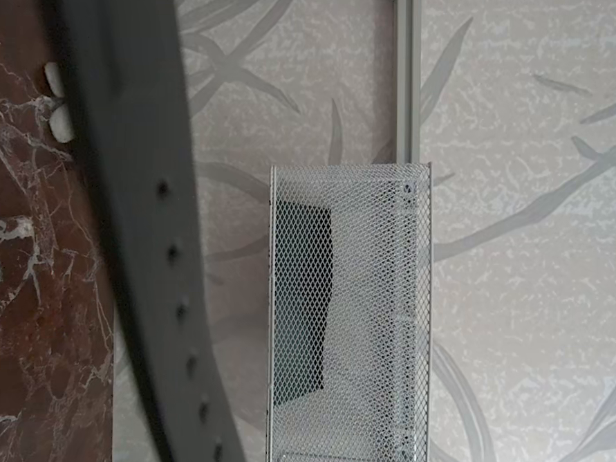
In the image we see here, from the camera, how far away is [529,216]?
25.13 inches

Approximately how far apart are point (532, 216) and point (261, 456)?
468 mm

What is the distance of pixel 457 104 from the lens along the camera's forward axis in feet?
2.142

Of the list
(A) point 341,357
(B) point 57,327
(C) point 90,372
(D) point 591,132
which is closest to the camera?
(B) point 57,327

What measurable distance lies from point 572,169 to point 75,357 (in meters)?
0.638

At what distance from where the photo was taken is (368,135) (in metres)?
0.651

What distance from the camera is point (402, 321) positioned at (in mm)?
600

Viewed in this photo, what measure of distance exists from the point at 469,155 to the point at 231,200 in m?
0.321

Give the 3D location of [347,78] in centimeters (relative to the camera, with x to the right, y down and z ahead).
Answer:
(4.9, -19.0, 65.8)

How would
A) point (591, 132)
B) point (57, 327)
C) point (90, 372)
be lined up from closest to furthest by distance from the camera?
point (57, 327), point (90, 372), point (591, 132)

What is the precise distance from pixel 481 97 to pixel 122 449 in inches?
26.48

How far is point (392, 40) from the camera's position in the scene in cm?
65.8

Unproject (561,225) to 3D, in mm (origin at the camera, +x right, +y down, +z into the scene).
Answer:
(321, -3, 636)

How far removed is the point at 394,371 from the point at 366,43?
410 millimetres

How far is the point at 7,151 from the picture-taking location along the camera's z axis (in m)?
0.367

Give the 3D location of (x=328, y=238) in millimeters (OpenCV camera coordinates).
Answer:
(22, 11, 586)

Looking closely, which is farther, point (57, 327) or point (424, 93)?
point (424, 93)

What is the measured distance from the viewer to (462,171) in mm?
646

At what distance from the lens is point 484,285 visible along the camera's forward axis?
0.633 m

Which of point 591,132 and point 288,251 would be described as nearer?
point 288,251

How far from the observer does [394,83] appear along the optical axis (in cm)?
64.0

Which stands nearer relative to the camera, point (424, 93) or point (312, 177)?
point (312, 177)

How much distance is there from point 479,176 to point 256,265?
1.031 feet
